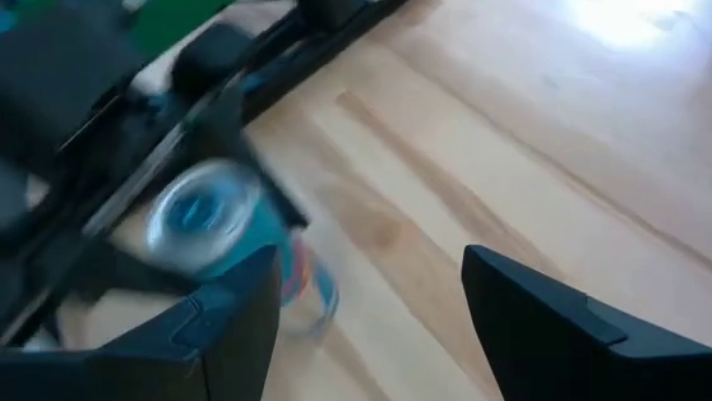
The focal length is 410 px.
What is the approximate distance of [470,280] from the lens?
10.5 cm

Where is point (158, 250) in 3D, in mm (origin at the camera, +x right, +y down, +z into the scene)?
(-84, 21, 176)

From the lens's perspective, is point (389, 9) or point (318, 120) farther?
point (389, 9)

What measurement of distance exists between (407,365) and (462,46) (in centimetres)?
27.1

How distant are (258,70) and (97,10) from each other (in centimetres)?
26.8

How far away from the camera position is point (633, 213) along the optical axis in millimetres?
264

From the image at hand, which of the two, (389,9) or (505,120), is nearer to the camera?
(505,120)

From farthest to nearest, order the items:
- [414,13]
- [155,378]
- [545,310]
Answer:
[414,13] > [545,310] > [155,378]

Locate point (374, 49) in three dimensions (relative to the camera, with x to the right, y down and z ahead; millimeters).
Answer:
(17, -145, 399)

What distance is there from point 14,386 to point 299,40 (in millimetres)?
410

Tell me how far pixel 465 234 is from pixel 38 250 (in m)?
0.235

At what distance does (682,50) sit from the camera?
0.310 m

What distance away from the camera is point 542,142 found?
304mm

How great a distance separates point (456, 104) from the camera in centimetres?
34.1

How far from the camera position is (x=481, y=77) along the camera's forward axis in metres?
0.348

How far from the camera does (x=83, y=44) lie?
13.4 centimetres

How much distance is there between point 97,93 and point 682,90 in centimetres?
35.6

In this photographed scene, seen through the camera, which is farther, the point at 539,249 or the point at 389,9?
the point at 389,9

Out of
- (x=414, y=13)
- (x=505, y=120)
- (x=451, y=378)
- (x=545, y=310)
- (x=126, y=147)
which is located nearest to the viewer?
(x=545, y=310)

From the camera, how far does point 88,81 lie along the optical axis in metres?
0.136

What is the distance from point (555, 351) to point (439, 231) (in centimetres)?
22.2

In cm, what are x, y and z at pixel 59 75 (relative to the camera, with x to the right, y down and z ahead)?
(-9.6, -4.0, 13.1)

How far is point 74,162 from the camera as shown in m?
0.158
